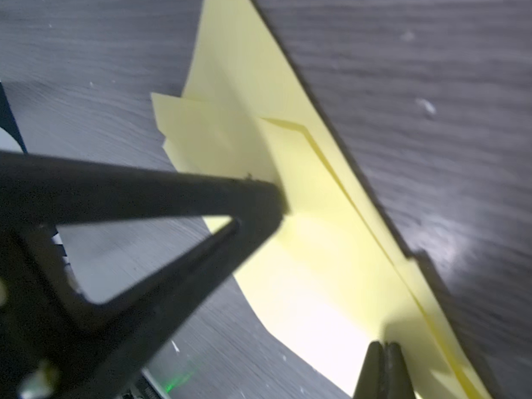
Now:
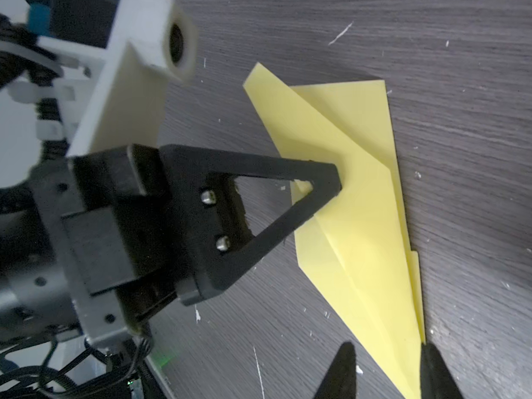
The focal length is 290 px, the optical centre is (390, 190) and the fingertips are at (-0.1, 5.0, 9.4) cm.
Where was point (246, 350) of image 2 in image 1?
[234, 393]
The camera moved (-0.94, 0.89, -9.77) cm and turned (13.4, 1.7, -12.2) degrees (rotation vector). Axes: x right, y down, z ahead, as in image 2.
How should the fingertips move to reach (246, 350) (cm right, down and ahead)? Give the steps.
Same point in image 1: (234, 393)
Lens distortion: small
Corrected for the turn = (234, 393) rotated by (-13.4, -1.7, 12.2) degrees = (130, 469)
Disparity in y = 469 − 350 = 119 px
Pixels from centre = 469 − 190 = 279 px
Depth = (focal length × move down − pixels from centre × move ahead) / disparity = (290 × 0.89 − 279 × (-9.77)) / 119 = (258.1 − (-2725.83)) / 119 = 2983.93 / 119 = 25.1 cm
Right of the camera ≈ -12.4 cm
Down from the camera ≈ 13.0 cm
Offset = (right, down, depth) − fingertips = (-12.4, 13.0, 25.1) − (-0.1, 5.0, 9.4) = (-12.3, 8.0, 15.7) cm
If I closed now, would that point be between the fingertips? no
